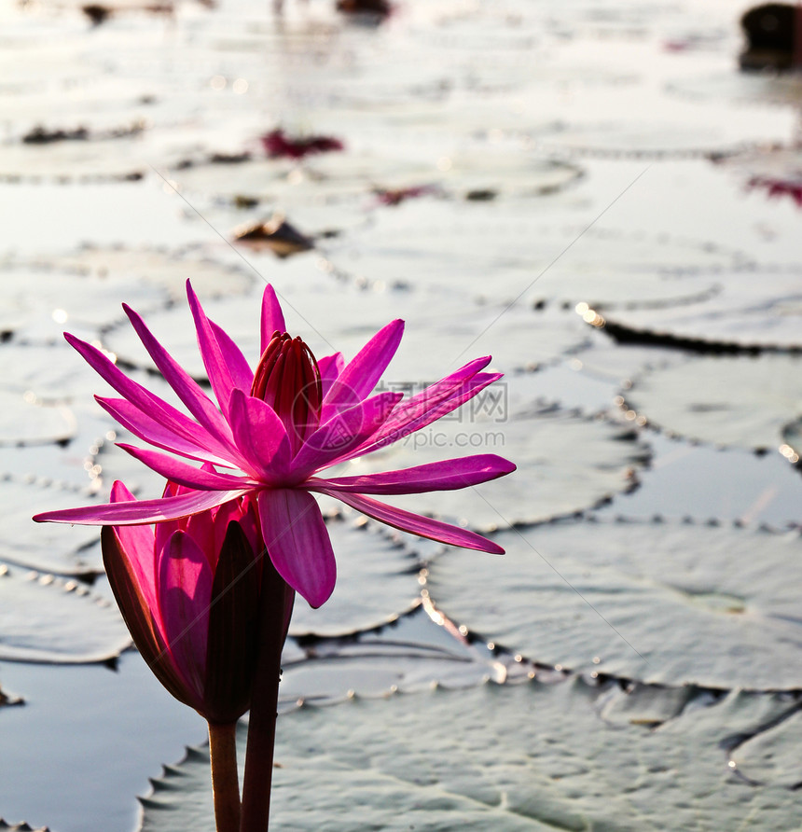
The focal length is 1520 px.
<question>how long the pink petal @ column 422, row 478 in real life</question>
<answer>6.6 cm</answer>
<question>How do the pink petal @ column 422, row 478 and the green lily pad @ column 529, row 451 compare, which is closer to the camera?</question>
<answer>the pink petal</answer>
